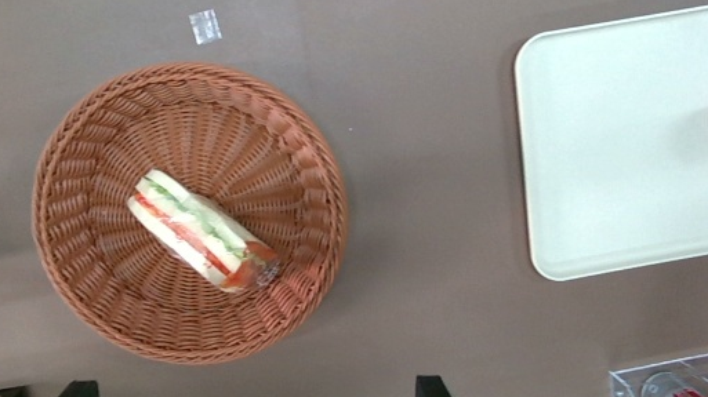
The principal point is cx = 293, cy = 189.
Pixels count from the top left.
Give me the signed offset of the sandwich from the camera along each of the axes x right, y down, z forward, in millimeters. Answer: [-78, 36, 466]
